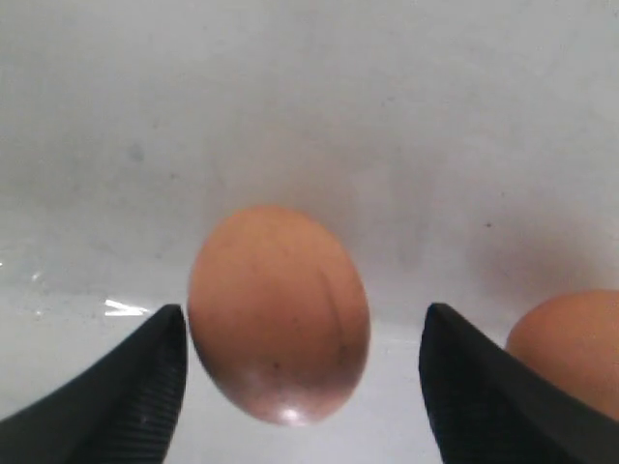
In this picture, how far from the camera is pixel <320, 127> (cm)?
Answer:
12.2
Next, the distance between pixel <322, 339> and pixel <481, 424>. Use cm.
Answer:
3.4
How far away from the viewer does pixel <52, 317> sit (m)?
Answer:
0.158
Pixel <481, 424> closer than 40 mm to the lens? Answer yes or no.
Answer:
No.
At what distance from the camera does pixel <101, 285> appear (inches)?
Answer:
5.9
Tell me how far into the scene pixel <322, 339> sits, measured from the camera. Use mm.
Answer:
103
